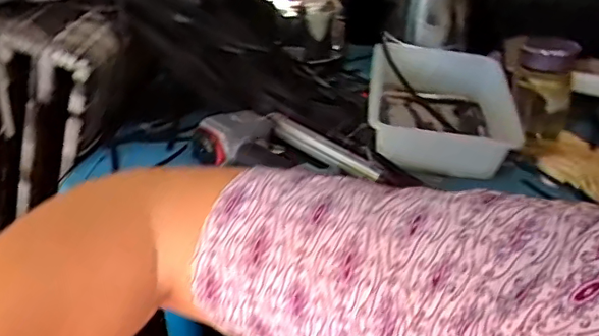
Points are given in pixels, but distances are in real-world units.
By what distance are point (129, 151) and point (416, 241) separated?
0.68 m

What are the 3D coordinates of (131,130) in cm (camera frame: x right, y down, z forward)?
(-25.0, -5.6, 85.9)

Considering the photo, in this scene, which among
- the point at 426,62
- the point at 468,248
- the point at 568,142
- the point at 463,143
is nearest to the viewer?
the point at 468,248

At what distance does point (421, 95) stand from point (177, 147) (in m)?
0.43

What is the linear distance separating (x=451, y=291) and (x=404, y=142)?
0.57m

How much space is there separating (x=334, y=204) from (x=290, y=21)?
32.38 inches

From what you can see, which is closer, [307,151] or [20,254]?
[20,254]

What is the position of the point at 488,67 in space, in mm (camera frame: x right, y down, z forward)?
(342, -181, 1040)

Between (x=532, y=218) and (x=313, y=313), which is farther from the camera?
(x=313, y=313)

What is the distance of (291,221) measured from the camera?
0.898 feet

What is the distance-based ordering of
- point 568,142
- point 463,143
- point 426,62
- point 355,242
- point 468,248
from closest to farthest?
point 468,248, point 355,242, point 463,143, point 568,142, point 426,62

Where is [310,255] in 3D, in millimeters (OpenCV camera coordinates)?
(5, 40, 264)

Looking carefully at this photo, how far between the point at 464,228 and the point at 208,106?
2.440 ft

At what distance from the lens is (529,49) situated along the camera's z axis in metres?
0.82

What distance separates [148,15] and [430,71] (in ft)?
1.63

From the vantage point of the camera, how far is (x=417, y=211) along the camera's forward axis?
0.840ft

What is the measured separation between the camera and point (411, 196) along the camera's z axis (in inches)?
10.51

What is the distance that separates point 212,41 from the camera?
872 mm

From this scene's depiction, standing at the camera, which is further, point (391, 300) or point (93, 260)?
point (93, 260)

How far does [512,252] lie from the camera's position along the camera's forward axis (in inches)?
8.73

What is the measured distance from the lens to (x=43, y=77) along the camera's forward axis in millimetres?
737

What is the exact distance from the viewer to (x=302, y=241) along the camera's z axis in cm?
26.7

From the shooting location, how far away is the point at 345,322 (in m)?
0.26
